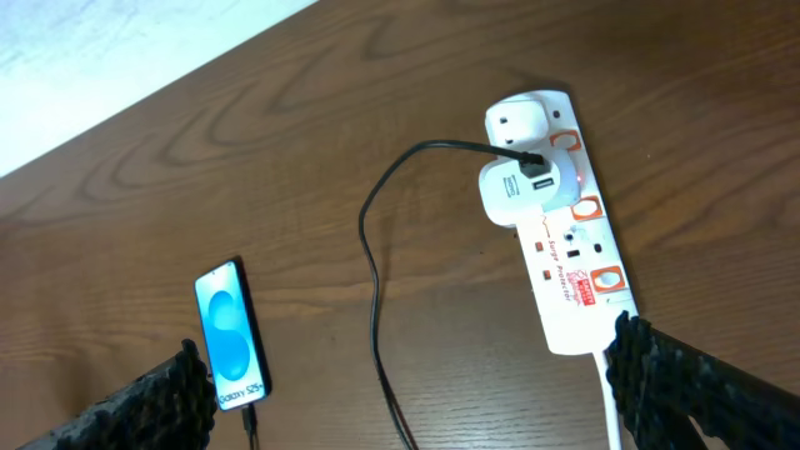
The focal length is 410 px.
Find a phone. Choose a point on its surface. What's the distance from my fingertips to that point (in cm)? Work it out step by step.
Where the fingertips would meet: pixel (395, 372), depth ≈ 9.5 cm
Phone: pixel (240, 373), depth ≈ 44.5 cm
Ahead = object depth − fingertip depth = 44.5 − 9.5 = 35.0 cm
Right of the fingertips ≈ -17.1 cm
Down from the fingertips ≈ 13.1 cm
Straight-line distance = √(ahead² + right² + down²) = √(35.0² + (-17.1)² + 13.1²) = 41.1 cm
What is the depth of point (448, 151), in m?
0.38
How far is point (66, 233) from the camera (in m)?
0.64
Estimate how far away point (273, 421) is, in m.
0.43
